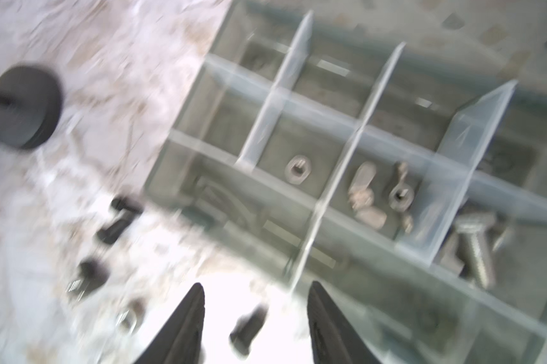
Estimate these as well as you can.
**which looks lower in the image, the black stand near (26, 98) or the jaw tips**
The jaw tips are lower in the image.

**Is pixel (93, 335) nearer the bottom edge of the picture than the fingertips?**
Yes.

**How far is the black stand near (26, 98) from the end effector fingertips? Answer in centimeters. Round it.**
Distance is 38 centimeters.

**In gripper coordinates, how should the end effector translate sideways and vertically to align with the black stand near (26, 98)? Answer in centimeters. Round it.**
Move 30 centimeters left and 4 centimeters up.

